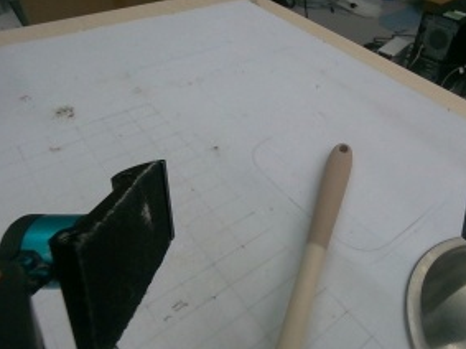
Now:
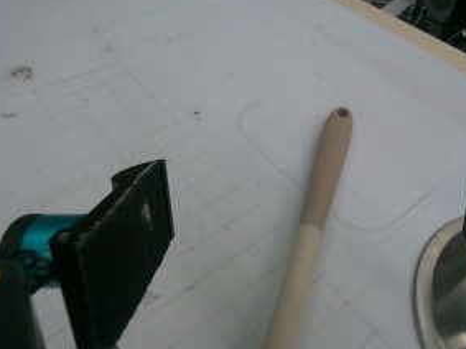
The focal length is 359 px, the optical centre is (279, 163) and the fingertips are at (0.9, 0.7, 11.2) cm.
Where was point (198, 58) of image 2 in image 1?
[216, 99]
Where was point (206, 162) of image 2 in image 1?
[225, 190]
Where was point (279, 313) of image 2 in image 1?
[290, 317]
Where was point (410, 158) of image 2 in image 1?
[403, 188]
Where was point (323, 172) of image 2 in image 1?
[326, 199]
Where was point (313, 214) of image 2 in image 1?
[318, 235]
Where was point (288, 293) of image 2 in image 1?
[298, 302]
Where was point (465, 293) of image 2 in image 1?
[452, 307]
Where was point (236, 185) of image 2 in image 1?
[251, 210]
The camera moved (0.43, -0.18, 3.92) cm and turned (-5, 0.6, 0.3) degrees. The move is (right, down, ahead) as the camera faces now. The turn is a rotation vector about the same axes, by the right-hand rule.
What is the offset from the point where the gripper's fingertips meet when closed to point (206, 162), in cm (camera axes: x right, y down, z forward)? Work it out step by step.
In image 1: (225, 190)
Lens distortion: small
Corrected for the turn = (225, 190) rotated by (5, -0.6, -0.3) degrees = (221, 159)
Shift in x = 221 - 206 = 15 px
Pixels from centre = 221 - 279 = -58 px
Depth = (focal length · move right - pixels from centre · move ahead) / shift = (359 · 0.43 - (-58) · 3.92) / 15 = (154.37 - (-227.36)) / 15 = 381.73 / 15 = 25.4 cm
Right of the camera = (x - centre x) · depth / focal length = (206 - 279) · 25.4 / 359 = -5.2 cm
Down from the camera = (y - centre y) · depth / focal length = (162 - 163) · 25.4 / 359 = -0.1 cm
Offset = (right, down, depth) - fingertips = (-5.2, -0.1, 25.4) - (0.9, 0.7, 11.2) = (-6.1, -0.8, 14.2) cm
Between the fingers? no
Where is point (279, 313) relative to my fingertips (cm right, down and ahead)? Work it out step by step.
In image 1: (290, 317)
Lens distortion: small
Corrected for the turn = (290, 317) rotated by (5, -0.6, -0.3) degrees = (287, 281)
Shift in y = 281 - 313 = -32 px
Pixels from centre = 281 - 163 = 118 px
Depth = (focal length · move down - pixels from centre · move ahead) / shift = (359 · (-0.18) - 118 · 3.92) / (-32) = (-64.62 - 462.56) / (-32) = -527.18 / (-32) = 16.5 cm
Right of the camera = (x - centre x) · depth / focal length = (279 - 279) · 16.5 / 359 = 0.0 cm
Down from the camera = (y - centre y) · depth / focal length = (313 - 163) · 16.5 / 359 = 6.9 cm
Offset = (right, down, depth) - fingertips = (0.0, 6.9, 16.5) - (0.9, 0.7, 11.2) = (-0.9, 6.2, 5.3) cm
Between the fingers? no
